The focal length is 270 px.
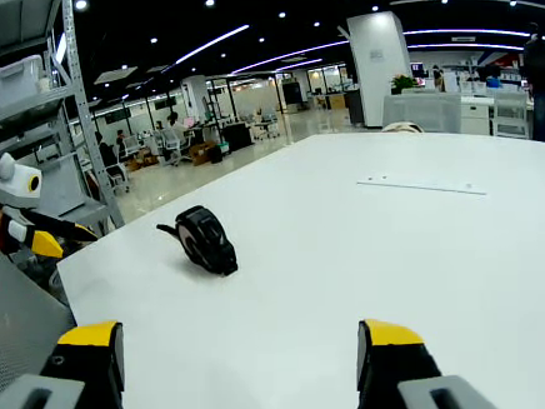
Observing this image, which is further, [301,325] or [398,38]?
[398,38]

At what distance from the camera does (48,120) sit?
3.531ft

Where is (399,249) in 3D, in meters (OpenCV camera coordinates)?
(0.173, 0.060, 0.325)

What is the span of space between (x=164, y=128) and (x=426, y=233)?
5.62m

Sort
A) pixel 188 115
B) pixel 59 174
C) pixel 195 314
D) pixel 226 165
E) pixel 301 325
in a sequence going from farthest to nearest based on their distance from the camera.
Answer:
1. pixel 188 115
2. pixel 226 165
3. pixel 59 174
4. pixel 195 314
5. pixel 301 325

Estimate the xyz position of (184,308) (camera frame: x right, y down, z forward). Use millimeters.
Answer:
(-105, 129, 294)

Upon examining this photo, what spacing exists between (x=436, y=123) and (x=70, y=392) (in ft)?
4.48

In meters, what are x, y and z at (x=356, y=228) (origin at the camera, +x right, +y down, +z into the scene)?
(0.133, 0.037, 0.399)

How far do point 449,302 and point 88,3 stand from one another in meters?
3.09

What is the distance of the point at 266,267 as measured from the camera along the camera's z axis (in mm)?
352

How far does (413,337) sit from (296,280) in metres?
0.20

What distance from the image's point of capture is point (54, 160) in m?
0.87

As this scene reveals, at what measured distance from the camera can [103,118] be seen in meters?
4.65

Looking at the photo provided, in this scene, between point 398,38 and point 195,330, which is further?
point 398,38

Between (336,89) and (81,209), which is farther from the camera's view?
(336,89)

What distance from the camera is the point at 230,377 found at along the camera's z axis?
0.650 feet

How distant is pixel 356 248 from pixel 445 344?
192 millimetres

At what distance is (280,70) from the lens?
5473 millimetres

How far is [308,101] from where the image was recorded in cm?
563.3

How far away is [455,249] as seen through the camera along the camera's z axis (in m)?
0.29

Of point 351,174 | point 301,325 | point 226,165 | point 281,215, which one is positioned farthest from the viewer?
point 226,165

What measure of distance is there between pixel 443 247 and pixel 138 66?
19.834 ft

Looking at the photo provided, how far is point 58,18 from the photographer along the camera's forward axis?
1660 millimetres
